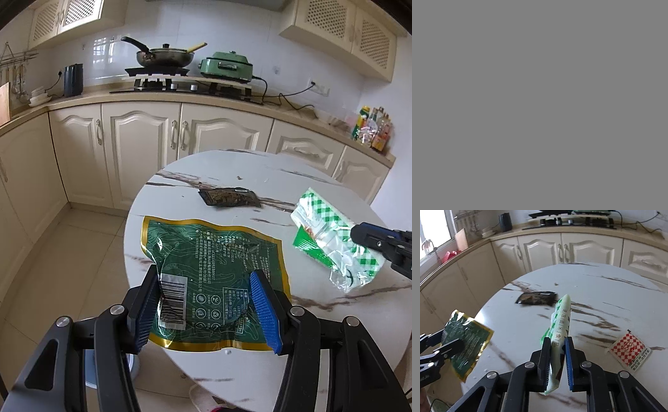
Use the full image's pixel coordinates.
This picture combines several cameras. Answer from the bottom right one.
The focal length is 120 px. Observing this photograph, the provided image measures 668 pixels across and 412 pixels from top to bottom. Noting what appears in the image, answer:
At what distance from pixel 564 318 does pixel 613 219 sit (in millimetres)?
1029

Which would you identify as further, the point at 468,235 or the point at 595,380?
the point at 468,235

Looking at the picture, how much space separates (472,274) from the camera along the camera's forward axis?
1.021m

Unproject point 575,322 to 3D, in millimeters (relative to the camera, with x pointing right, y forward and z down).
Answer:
(60, 231, 21)

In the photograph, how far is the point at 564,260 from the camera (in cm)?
82.3

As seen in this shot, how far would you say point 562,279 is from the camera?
34.1 cm

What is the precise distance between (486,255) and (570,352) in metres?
1.309

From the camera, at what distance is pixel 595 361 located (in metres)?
0.168

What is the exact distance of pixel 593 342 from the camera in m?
0.192

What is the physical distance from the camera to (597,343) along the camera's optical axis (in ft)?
0.618

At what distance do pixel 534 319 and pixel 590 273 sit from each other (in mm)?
228

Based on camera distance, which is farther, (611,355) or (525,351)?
(525,351)

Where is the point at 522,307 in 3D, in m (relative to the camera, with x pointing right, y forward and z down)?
(-0.051, 0.288, -0.007)

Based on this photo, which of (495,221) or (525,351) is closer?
(525,351)

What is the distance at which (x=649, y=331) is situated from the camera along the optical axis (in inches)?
6.85

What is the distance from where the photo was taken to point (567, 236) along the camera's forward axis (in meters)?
0.685

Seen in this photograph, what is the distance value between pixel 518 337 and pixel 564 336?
136mm
